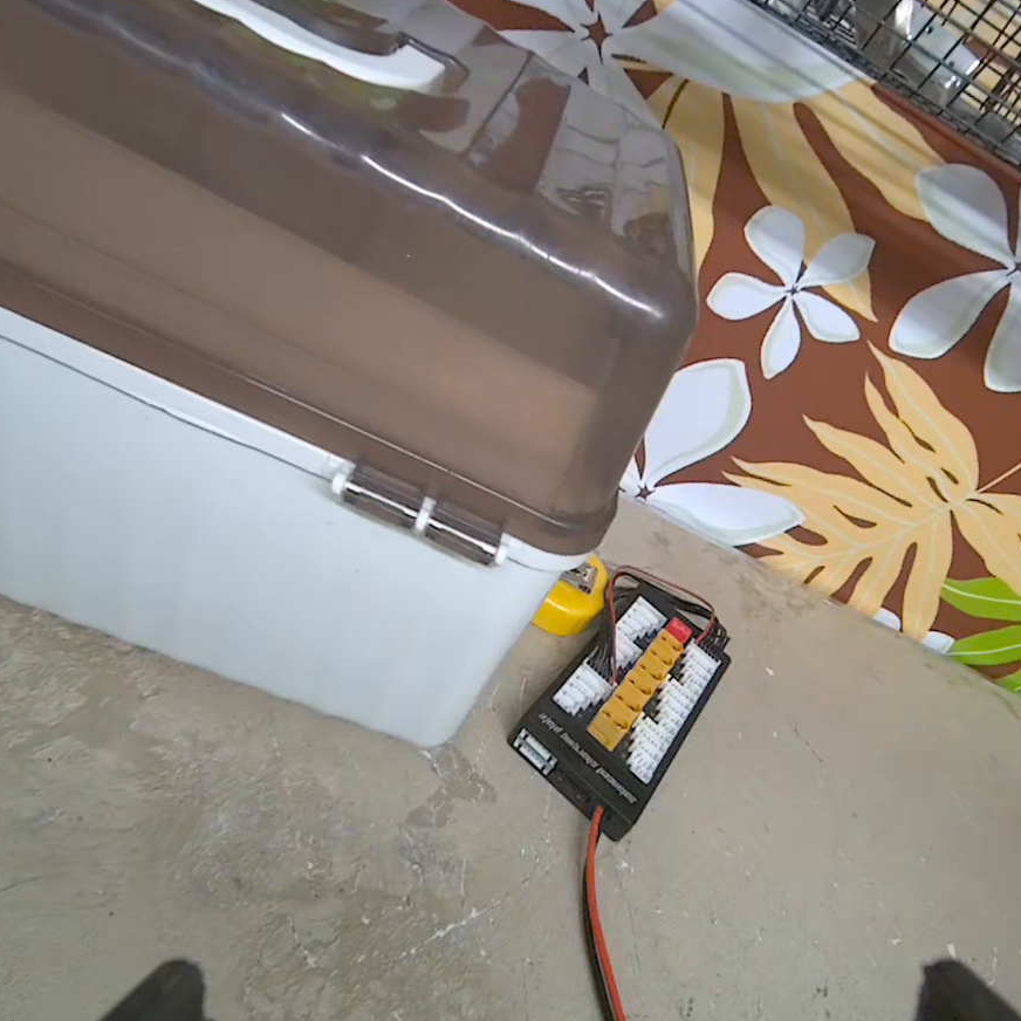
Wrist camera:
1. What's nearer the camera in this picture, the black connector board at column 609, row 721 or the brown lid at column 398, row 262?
the brown lid
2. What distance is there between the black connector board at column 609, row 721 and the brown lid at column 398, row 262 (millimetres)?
233mm
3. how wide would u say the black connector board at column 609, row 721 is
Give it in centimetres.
6.5cm
